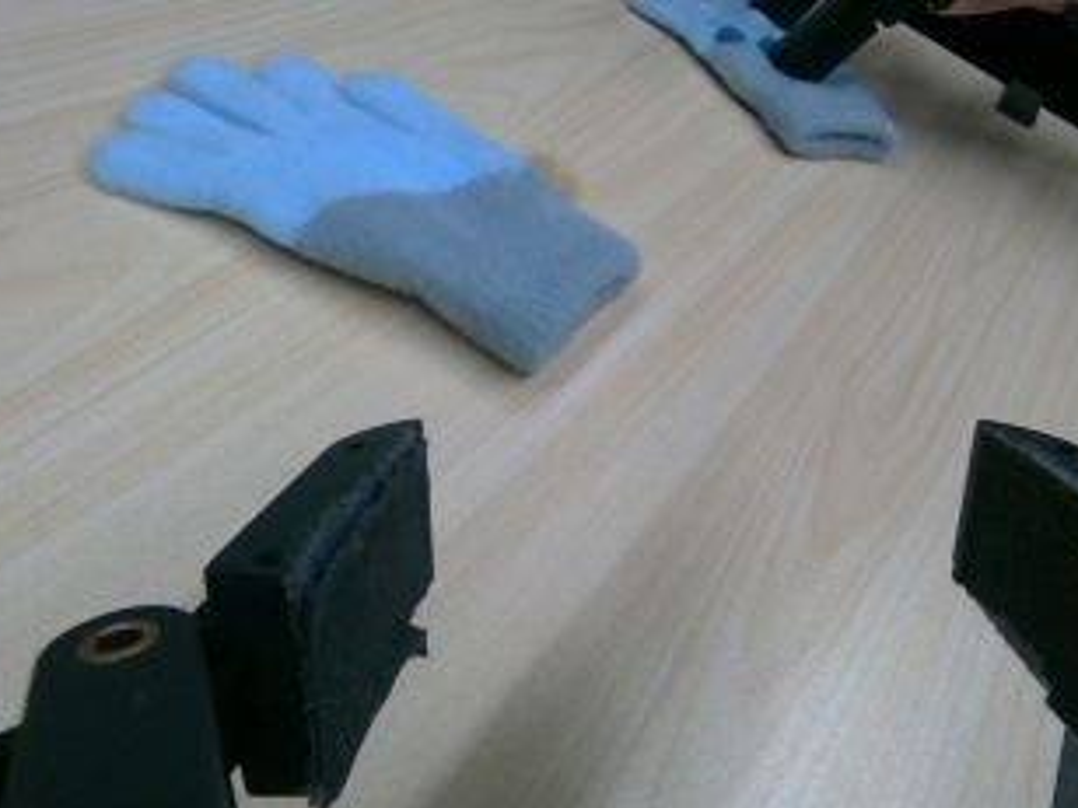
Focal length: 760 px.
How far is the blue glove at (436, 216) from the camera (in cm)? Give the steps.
Real size ≈ 13.5 cm
Edge pixels: (157, 92), (615, 295)
Apparent size = √((615 − 157)² + (295 − 92)²) = 501 px
Distance = focal length × real size / apparent size = 760 × 13.5 / 501 = 20.5 cm
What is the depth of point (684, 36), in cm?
32.0
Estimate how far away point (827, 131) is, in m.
0.30
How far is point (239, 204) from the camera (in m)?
0.18
